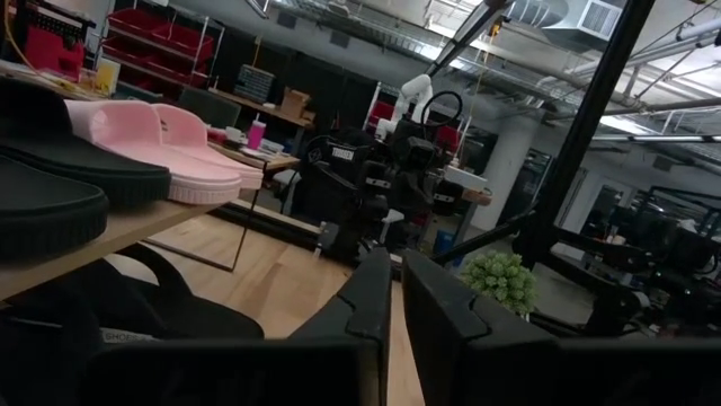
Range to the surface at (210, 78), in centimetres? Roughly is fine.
489 cm
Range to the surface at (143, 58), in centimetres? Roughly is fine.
487 cm
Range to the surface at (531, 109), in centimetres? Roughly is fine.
508 cm
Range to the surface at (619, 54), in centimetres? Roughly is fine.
69 cm
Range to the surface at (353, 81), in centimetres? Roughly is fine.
488 cm
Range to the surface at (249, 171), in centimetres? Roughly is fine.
43 cm
